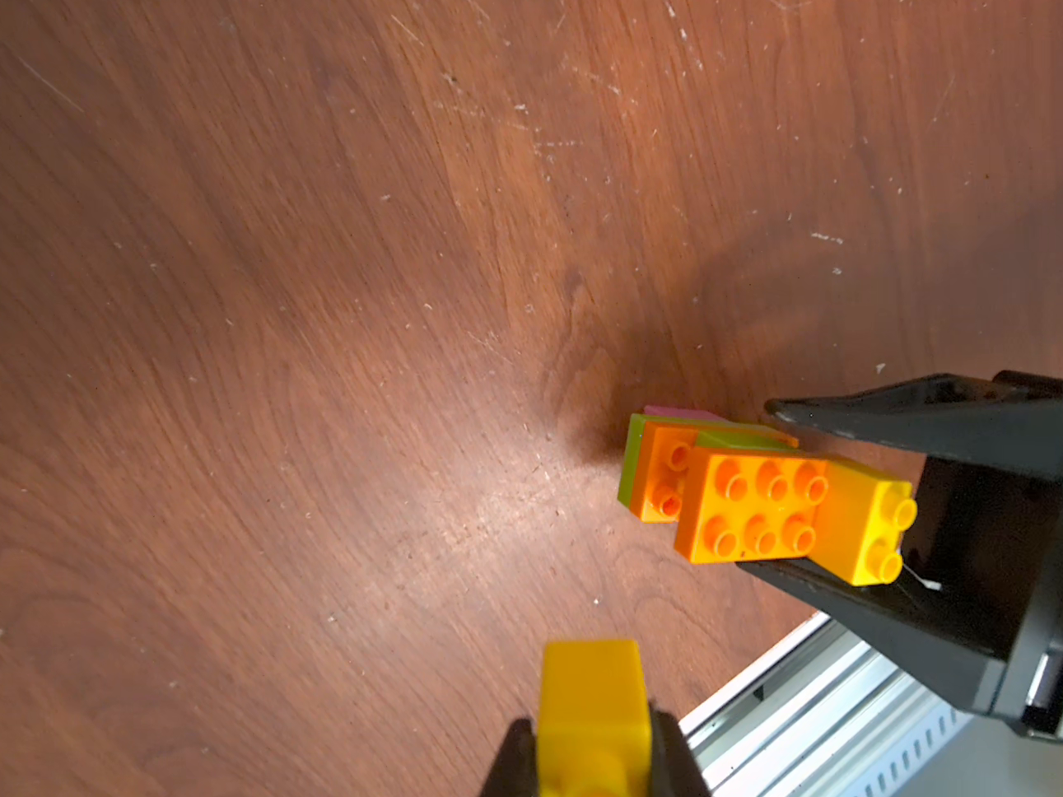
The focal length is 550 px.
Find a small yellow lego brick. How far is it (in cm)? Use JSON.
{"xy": [594, 717], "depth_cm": 7.2}
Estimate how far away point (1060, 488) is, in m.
0.153
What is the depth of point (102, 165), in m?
0.144
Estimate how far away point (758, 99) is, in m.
0.214
